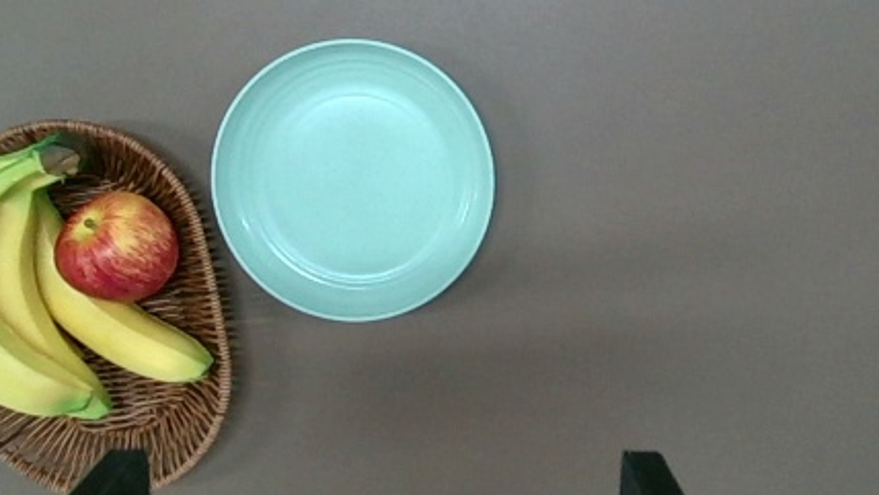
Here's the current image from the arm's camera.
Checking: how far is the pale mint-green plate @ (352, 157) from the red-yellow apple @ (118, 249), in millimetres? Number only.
167

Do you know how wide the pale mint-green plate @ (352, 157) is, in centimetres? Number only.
19.6

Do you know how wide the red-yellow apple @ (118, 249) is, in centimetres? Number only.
7.4

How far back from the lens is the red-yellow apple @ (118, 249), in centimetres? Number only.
51.8

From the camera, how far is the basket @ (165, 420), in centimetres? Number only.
59.2

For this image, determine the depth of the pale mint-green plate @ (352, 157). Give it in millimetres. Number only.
568

